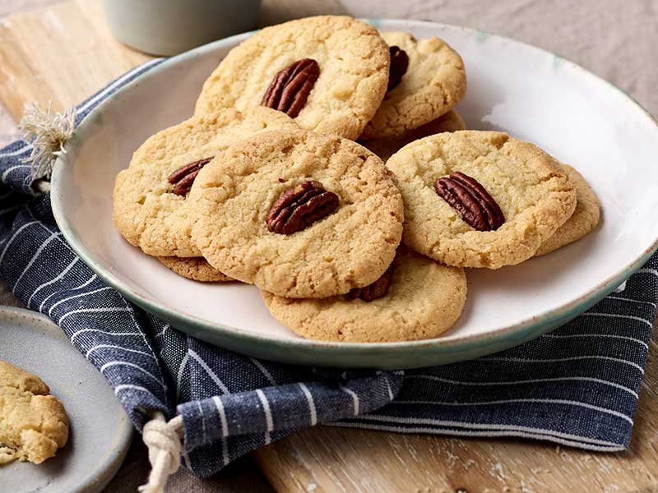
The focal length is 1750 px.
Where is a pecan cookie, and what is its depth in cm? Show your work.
Location: (298, 214)
Edge pixels: (189, 203), (400, 223)
Size in pixels = sqrt((400 - 189)^2 + (223 - 203)^2) = 212 px
Real size: about 7.2 cm
Distance = focal length * real size / size in pixels = 1750 * 7.2 / 212 = 59.4 cm
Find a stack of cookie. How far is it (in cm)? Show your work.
Location: (345, 182)
Edge pixels: (132, 161), (597, 211)
Size in pixels = sqrt((597 - 132)^2 + (211 - 161)^2) = 468 px
Real size: about 16.3 cm
Distance = focal length * real size / size in pixels = 1750 * 16.3 / 468 = 61.0 cm
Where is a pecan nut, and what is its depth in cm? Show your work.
Location: (470, 201)
Edge pixels: (439, 177), (500, 226)
Size in pixels = sqrt((500 - 439)^2 + (226 - 177)^2) = 78 px
Real size: about 2.7 cm
Distance = focal length * real size / size in pixels = 1750 * 2.7 / 78 = 60.6 cm
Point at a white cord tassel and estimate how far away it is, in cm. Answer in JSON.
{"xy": [158, 477], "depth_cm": 55.0}
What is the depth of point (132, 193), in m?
0.62
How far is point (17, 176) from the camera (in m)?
0.66
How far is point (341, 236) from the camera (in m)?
0.58
